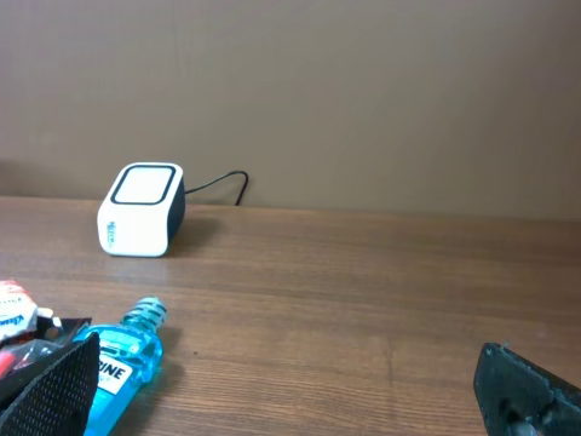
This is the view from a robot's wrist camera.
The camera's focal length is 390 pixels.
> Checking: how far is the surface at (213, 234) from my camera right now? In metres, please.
0.549 m
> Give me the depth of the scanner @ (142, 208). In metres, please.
0.477 m
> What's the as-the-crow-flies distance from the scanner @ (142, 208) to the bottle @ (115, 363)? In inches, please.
9.0 in
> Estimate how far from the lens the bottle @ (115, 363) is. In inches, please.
11.4 in
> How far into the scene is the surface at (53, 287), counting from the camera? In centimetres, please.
43.3 cm
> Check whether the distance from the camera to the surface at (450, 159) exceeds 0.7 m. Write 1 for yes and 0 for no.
0
